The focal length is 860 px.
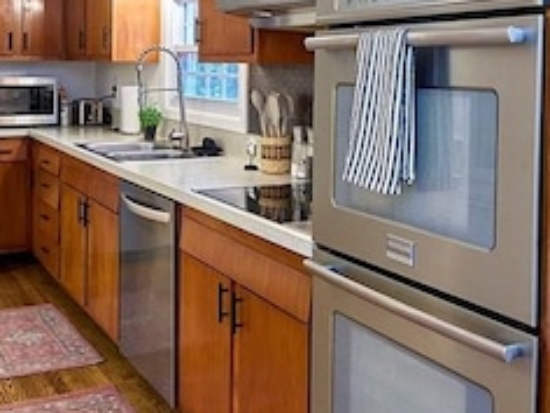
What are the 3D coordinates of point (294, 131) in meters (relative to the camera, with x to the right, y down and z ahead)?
(0.07, -0.29, 3.34)

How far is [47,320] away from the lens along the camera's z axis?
436 cm

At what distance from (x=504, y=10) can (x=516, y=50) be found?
8 cm

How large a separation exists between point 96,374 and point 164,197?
1.02 metres

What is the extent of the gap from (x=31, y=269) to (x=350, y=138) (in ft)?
13.5

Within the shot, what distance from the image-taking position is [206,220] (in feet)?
8.93

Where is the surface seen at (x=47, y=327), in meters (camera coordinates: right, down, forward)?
(-1.14, 0.61, 4.25)

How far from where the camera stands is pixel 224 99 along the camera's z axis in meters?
4.41

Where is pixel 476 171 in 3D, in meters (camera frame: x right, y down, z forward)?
(0.35, -0.06, 1.54)

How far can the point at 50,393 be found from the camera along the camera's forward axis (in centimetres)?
339

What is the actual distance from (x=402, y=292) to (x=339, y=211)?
29 centimetres

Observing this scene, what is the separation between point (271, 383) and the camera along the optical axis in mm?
2331

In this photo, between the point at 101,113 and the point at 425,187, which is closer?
the point at 425,187

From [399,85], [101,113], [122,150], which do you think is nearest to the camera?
[399,85]

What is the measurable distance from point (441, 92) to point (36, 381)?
2.48 m

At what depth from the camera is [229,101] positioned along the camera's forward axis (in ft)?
14.3

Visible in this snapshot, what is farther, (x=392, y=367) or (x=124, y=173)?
(x=124, y=173)

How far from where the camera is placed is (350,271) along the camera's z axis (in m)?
1.90

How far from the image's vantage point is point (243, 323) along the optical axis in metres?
2.49

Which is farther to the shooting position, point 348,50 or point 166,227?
point 166,227

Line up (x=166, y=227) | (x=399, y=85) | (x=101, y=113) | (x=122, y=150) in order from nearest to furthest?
1. (x=399, y=85)
2. (x=166, y=227)
3. (x=122, y=150)
4. (x=101, y=113)

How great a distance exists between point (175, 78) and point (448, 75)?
360 centimetres

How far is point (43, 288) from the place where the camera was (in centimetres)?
502
